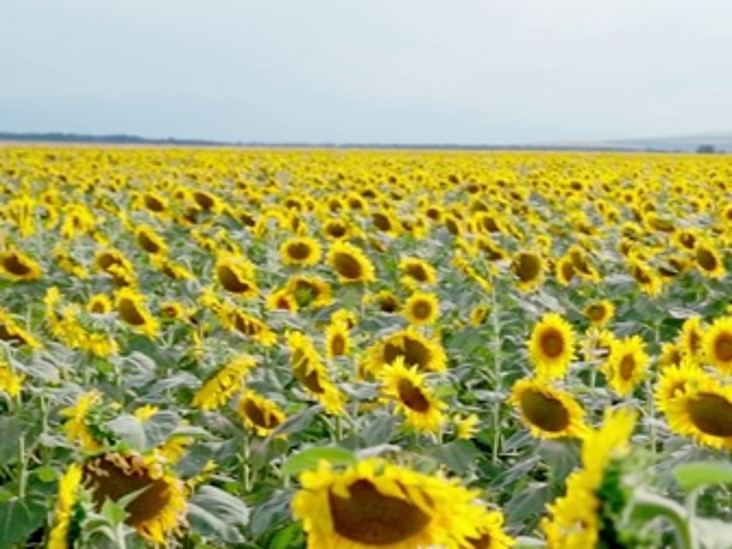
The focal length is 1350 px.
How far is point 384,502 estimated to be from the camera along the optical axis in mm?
2007

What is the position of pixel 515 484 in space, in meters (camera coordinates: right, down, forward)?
(0.53, 0.75, 4.81)

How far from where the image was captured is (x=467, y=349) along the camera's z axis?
6264 millimetres

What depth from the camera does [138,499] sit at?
302 centimetres

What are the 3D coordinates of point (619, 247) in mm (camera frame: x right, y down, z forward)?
(1948, -211, 10300)

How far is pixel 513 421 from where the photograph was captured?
587cm

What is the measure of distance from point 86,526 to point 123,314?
159 inches

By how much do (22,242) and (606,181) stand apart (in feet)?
40.6

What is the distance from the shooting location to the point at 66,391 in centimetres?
449

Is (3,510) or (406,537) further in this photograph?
(3,510)

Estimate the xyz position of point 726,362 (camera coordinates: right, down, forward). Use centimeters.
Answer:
(134, 33, 493)

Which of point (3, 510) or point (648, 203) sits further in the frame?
point (648, 203)

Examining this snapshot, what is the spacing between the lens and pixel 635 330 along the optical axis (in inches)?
287

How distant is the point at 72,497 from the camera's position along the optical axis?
2478mm

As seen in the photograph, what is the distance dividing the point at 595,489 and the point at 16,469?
3.69 meters

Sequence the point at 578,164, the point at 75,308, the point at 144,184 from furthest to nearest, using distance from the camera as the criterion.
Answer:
1. the point at 578,164
2. the point at 144,184
3. the point at 75,308

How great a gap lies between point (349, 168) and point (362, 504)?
82.2ft

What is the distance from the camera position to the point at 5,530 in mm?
4068

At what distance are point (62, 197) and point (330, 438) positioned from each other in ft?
44.6

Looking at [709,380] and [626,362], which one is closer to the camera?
[709,380]

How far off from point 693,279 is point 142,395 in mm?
4367

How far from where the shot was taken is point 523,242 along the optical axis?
11.1m

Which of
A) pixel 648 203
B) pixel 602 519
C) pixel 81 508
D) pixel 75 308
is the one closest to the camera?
pixel 602 519
